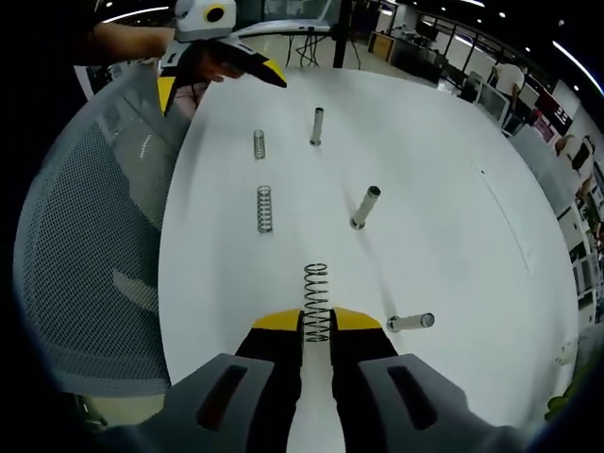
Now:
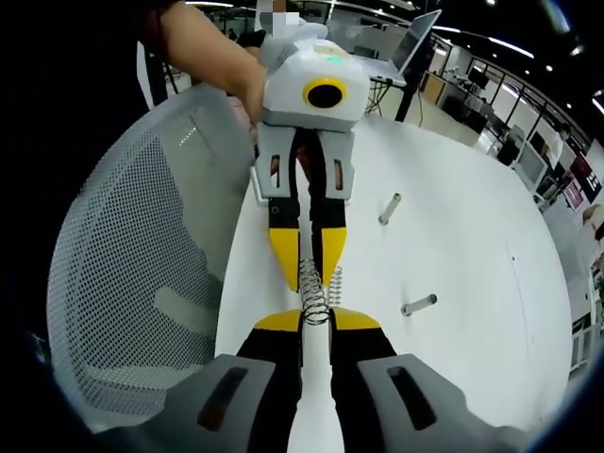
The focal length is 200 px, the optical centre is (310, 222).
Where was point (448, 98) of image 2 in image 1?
[399, 54]
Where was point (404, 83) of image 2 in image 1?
[327, 28]
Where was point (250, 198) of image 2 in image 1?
[185, 154]
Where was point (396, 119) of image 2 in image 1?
[334, 66]
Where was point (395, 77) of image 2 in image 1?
[319, 26]
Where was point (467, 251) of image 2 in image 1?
[423, 163]
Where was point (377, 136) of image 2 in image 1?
[311, 81]
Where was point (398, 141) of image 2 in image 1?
[333, 82]
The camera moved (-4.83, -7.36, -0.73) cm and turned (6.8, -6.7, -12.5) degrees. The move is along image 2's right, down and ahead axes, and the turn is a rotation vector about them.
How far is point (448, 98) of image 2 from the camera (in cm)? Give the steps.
In image 1: (399, 54)
Lens distortion: too large to triangulate
Depth by eye: about 321.8 cm
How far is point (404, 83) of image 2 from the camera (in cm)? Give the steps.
In image 1: (327, 28)
Lens distortion: too large to triangulate
Depth by eye: about 36.7 cm
